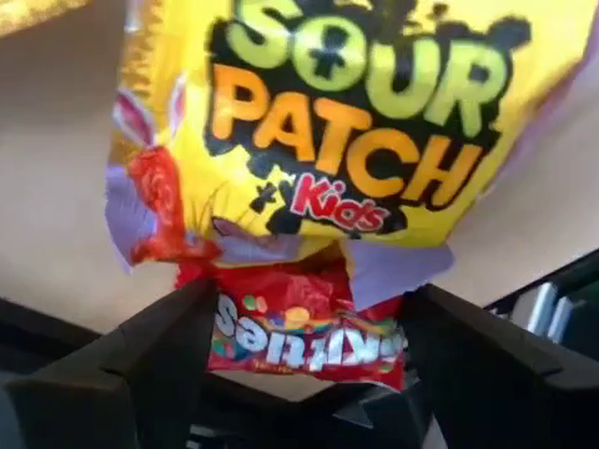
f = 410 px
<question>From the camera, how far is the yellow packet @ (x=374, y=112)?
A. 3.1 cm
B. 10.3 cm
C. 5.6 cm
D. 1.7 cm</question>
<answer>C</answer>
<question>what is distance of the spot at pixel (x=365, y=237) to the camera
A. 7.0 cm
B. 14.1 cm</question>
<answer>A</answer>
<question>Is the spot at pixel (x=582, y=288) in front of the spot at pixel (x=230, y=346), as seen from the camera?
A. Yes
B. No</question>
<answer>B</answer>
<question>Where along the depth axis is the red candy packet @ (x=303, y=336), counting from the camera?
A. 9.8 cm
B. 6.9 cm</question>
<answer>A</answer>
